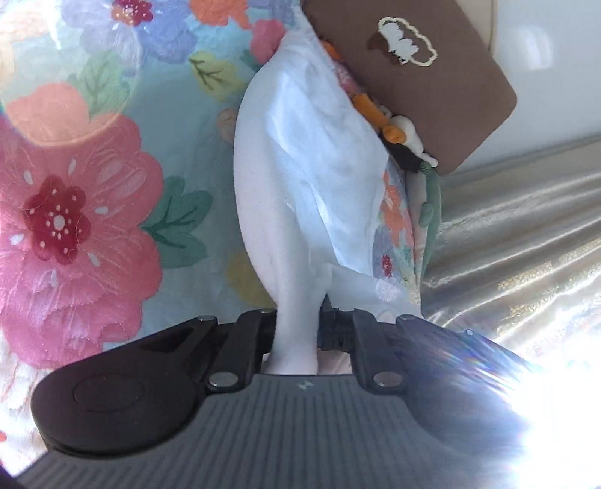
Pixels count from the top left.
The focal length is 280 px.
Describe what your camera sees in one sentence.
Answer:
A dark gripper holds part of a white cloth over bedding with large colorful flowers, with a brown item and a shiny curtain off to the right.
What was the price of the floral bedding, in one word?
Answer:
Unknown
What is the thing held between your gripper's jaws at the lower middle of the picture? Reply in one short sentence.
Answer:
It is a piece of white cloth.
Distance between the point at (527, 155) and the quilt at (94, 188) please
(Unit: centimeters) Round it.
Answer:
roughly 141 centimeters
